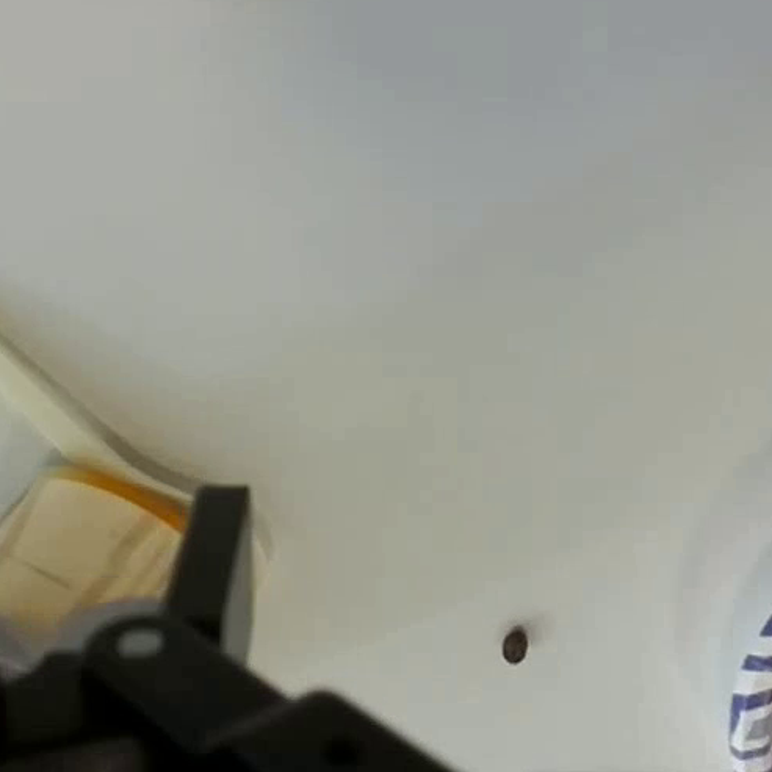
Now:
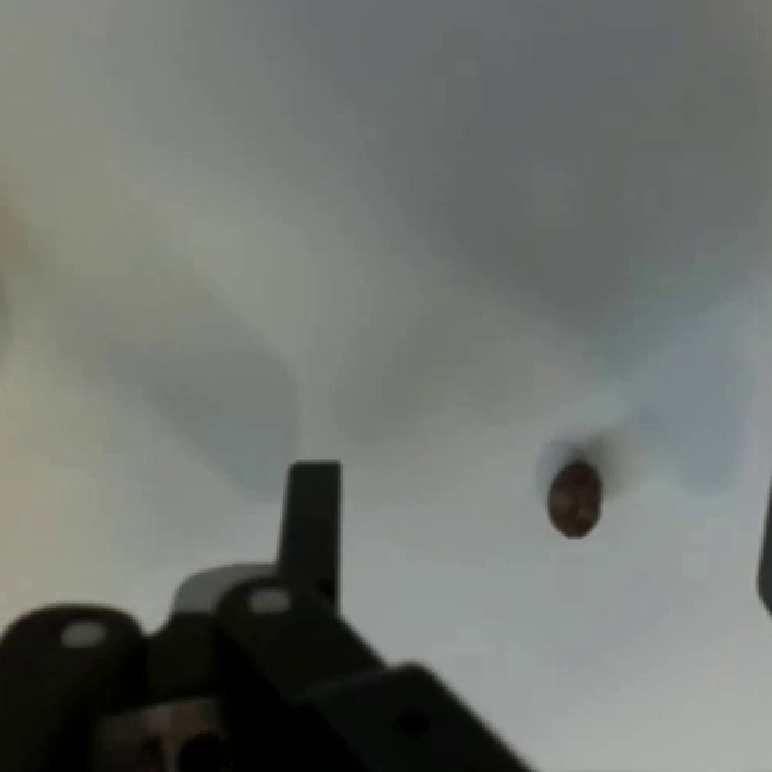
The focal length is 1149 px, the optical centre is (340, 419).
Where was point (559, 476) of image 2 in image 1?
[508, 635]
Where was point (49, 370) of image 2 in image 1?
[283, 571]
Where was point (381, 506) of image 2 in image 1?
[425, 640]
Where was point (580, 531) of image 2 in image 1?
[516, 661]
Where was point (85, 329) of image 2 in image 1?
[302, 556]
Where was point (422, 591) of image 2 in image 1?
[440, 678]
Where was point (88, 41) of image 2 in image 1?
[322, 448]
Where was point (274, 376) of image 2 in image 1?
[383, 582]
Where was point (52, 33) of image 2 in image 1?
[307, 444]
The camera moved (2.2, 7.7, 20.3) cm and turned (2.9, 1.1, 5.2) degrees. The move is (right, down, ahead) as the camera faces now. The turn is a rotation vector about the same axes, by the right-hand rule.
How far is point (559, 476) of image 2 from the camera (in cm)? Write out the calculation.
In image 1: (508, 635)
Lens distortion: small
With the camera's turn undone = (508, 635) rotated by (-2.9, -1.1, -5.2) degrees = (509, 680)
Parallax in y = 680 - 476 = 204 px
Pixels from centre = 680 - 419 = 261 px
Depth = (focal length · move down - pixels from centre · move ahead) / parallax = (1149 · 7.7 - 261 · 20.3) / 204 = (8847.3 - 5298.3) / 204 = 3549 / 204 = 17.4 cm
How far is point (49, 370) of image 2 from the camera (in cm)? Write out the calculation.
In image 1: (283, 571)
Lens distortion: small
With the camera's turn undone = (283, 571) rotated by (-2.9, -1.1, -5.2) degrees = (277, 636)
Parallax in y = 636 - 370 = 266 px
Pixels from centre = 636 - 419 = 217 px
Depth = (focal length · move down - pixels from centre · move ahead) / parallax = (1149 · 7.7 - 217 · 20.3) / 266 = (8847.3 - 4405.1) / 266 = 4442.2 / 266 = 16.7 cm
